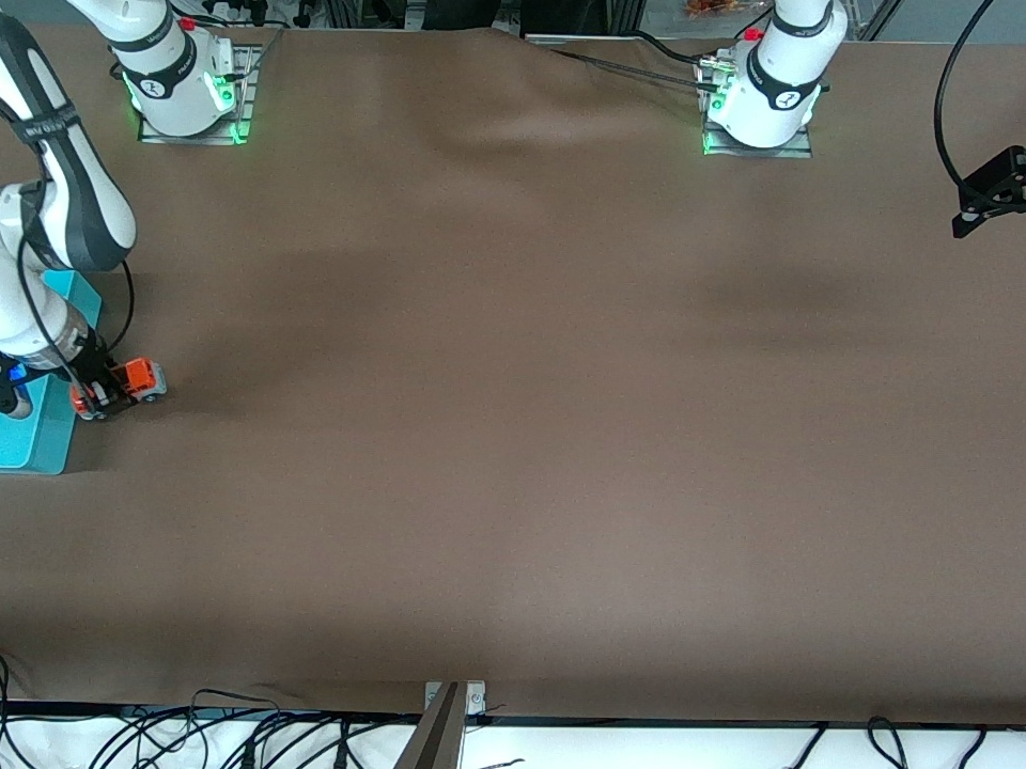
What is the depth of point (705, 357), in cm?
111.9
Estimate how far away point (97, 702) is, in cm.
96.2
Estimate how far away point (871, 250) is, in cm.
117.9
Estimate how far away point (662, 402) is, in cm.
109.5
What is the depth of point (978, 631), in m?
0.992
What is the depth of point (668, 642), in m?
0.983
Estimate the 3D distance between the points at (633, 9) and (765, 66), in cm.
108.2
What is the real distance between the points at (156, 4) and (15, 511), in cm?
79.1
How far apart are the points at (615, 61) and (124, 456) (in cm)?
109.9
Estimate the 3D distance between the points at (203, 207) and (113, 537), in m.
0.566
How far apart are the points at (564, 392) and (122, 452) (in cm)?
69.1
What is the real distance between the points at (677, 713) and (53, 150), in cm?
101.5
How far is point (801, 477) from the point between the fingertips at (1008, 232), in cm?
49.7
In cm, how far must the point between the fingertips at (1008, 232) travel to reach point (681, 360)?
50.5
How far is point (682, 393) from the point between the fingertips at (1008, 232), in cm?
50.5
